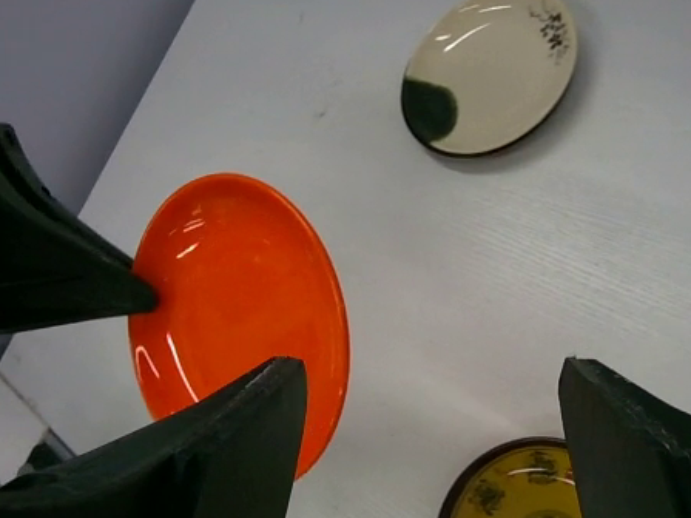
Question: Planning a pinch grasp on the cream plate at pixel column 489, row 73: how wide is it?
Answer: About 155 millimetres.

